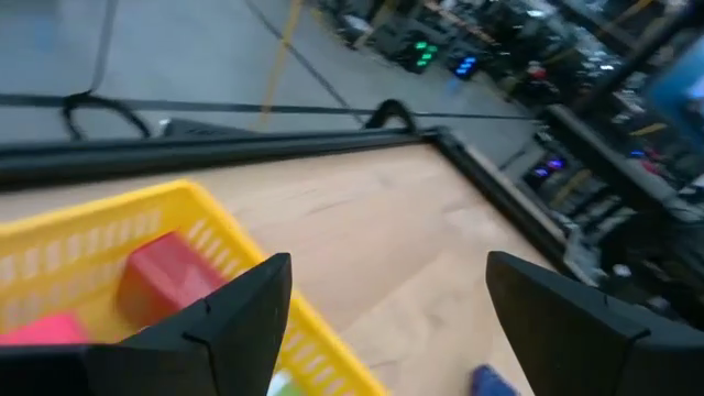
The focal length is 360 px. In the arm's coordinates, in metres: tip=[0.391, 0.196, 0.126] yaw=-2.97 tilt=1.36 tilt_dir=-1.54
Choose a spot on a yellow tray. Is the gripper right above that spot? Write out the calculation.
Yellow tray: at (67, 246)
Spot straight below the gripper: below the image
Gap right in the image ≈ -0.098 m
Gap up in the image ≈ 0.031 m
Image right, in the arm's axes = (cos(yaw), sin(yaw)) = (cos(-2.97), sin(-2.97)) = (-0.985, -0.171)
Image up, in the arm's axes = (-sin(yaw), cos(yaw)) = (0.171, -0.985)
Move = gap right × image right + gap up × image up = -0.098 × (-0.985, -0.171) + 0.031 × (0.171, -0.985) = (0.102, -0.014) m
New position = tip + move = (0.391, 0.196) + (0.102, -0.014) = (0.493, 0.182) m
Length of the move = √(0.102² + (-0.014)²) = 0.103 m
Lined up (within 0.02 m)? 0.103 ≥ 0.02, so no
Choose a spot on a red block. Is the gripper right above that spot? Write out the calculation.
Red block: at (172, 278)
Spot straight below the gripper: below the image
Gap right in the image ≈ -0.056 m
Gap up in the image ≈ 0.030 m
Image right, in the arm's axes = (cos(yaw), sin(yaw)) = (cos(-2.97), sin(-2.97)) = (-0.985, -0.171)
Image up, in the arm's axes = (-sin(yaw), cos(yaw)) = (0.171, -0.985)
Move = gap right × image right + gap up × image up = -0.056 × (-0.985, -0.171) + 0.030 × (0.171, -0.985) = (0.060, -0.020) m
New position = tip + move = (0.391, 0.196) + (0.060, -0.020) = (0.451, 0.176) m
Length of the move = √(0.060² + (-0.020)²) = 0.063 m
Lined up (within 0.02 m)? 0.063 ≥ 0.02, so no
